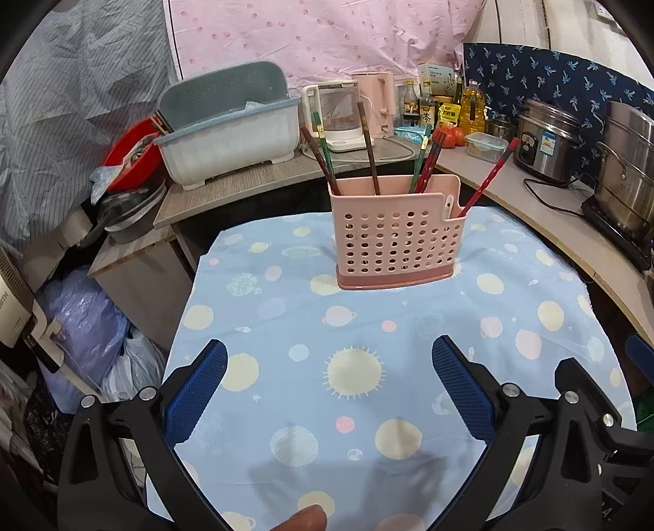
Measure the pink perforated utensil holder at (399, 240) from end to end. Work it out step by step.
Actual size ≈ 15.8 cm
Edges: (395, 175), (404, 286)
Size in the image = √((404 - 395)² + (286 - 175)²) = 111 px
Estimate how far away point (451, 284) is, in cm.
34.9
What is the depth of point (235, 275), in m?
0.407
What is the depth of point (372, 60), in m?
0.748
